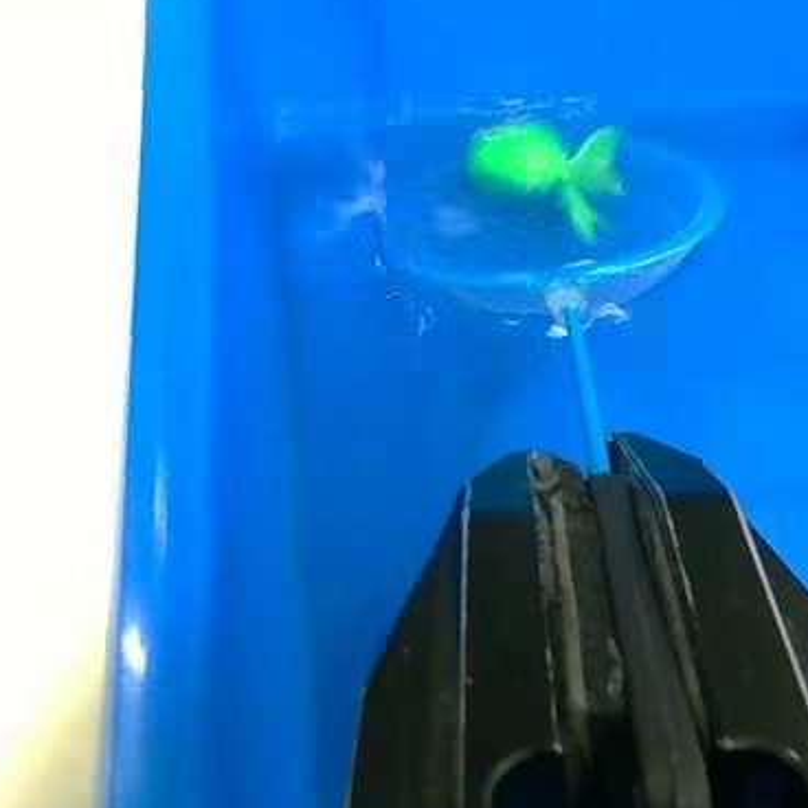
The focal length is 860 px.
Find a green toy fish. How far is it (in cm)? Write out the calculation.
Pixel: (519, 159)
Endpoints: (471, 174), (622, 187)
Apparent size = √((622 - 471)² + (187 - 174)²) = 152 px
True size ≈ 3.5 cm
Distance = focal length × true size / apparent size = 860 × 3.5 / 152 = 19.8 cm
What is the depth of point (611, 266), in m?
0.182
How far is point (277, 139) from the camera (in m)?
0.190
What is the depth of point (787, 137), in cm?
21.8
